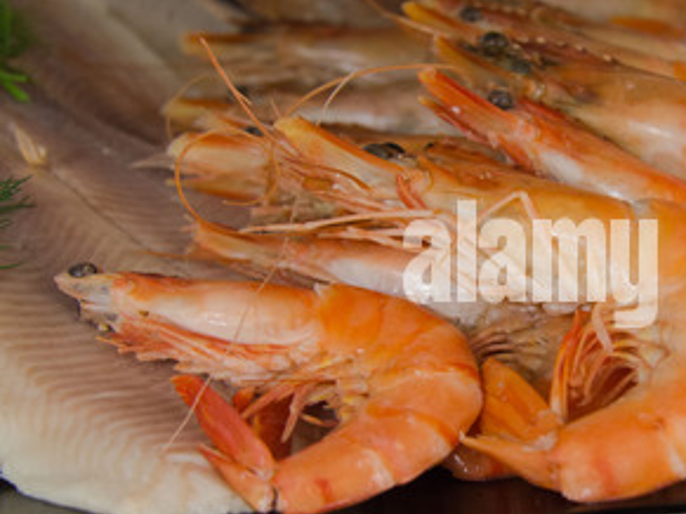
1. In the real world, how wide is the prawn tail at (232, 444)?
11 mm
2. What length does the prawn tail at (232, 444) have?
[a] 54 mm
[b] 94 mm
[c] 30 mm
c
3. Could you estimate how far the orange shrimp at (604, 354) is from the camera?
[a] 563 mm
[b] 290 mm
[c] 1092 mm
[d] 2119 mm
b
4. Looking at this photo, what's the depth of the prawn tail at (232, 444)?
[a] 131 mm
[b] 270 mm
b
